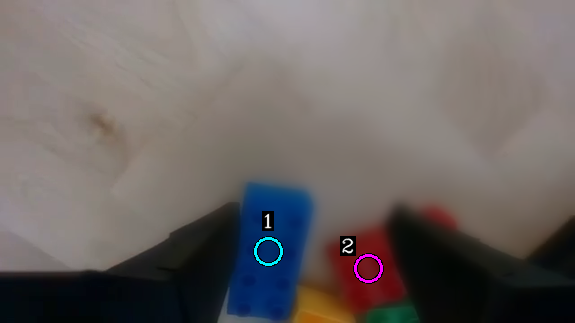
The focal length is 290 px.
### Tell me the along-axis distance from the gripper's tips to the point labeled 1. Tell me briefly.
Around 1.7 cm to go.

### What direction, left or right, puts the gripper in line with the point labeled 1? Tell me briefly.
Looks like left.

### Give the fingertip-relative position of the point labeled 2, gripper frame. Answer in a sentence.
Travel 3.0 cm to the right, 4.3 cm down and 2.1 cm forward.

